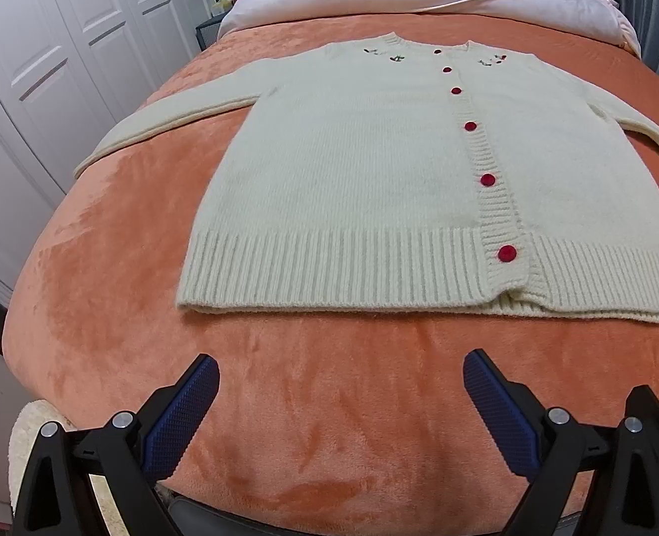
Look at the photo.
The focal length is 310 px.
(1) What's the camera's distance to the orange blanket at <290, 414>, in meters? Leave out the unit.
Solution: 0.164
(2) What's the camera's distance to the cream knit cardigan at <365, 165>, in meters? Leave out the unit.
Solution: 0.261
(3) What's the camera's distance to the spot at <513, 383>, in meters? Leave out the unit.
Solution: 0.080
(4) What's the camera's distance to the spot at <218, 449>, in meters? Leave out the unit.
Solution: 0.155
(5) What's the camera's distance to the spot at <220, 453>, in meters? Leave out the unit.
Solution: 0.154
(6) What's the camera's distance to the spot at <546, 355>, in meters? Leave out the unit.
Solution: 0.157
